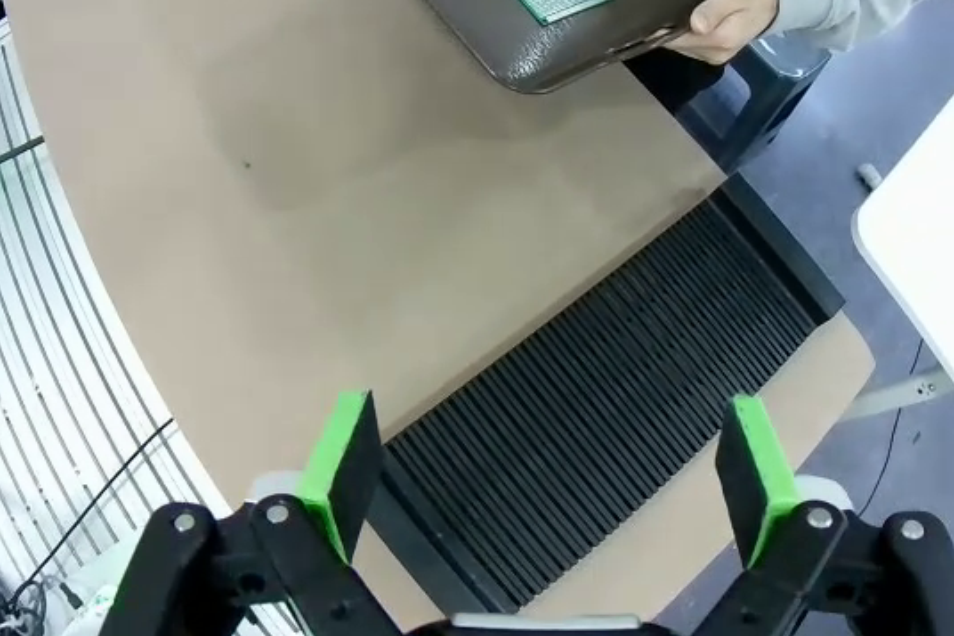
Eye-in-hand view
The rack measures 17.8cm across.
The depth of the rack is 55.3cm.
